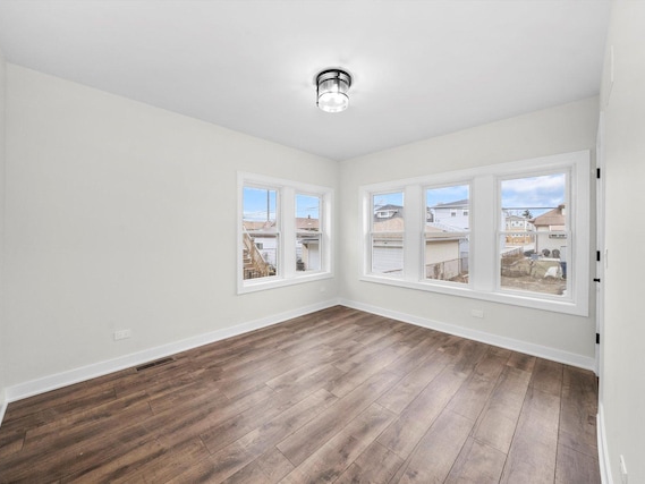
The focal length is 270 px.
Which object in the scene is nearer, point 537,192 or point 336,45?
point 336,45

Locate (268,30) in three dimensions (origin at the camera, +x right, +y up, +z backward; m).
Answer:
(-0.37, 1.45, -1.87)

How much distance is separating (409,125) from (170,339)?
3.80 metres

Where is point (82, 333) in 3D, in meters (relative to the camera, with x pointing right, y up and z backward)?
(-2.23, -0.85, -2.57)

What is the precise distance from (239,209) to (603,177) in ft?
11.8

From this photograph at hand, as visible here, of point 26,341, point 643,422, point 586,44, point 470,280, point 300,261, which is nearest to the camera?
point 643,422

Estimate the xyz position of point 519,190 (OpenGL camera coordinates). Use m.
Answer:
(2.37, 0.61, -3.21)

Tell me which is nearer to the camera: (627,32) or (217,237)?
(627,32)

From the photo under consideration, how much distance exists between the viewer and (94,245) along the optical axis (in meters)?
2.62

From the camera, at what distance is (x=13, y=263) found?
2261 millimetres

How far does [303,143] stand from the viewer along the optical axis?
4096mm

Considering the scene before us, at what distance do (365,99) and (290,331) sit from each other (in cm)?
301

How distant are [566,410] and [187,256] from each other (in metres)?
3.82

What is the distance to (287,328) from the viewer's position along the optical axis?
3.91 meters

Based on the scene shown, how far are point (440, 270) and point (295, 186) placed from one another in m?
2.57

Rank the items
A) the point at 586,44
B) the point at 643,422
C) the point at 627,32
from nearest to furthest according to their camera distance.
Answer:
the point at 643,422
the point at 627,32
the point at 586,44

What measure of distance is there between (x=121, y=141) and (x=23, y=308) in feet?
5.57

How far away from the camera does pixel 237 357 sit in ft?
9.82

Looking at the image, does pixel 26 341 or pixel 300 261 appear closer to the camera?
pixel 26 341

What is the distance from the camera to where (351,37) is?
1.93 meters

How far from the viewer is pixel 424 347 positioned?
3.22 meters

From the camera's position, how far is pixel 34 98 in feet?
7.70

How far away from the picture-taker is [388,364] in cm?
283
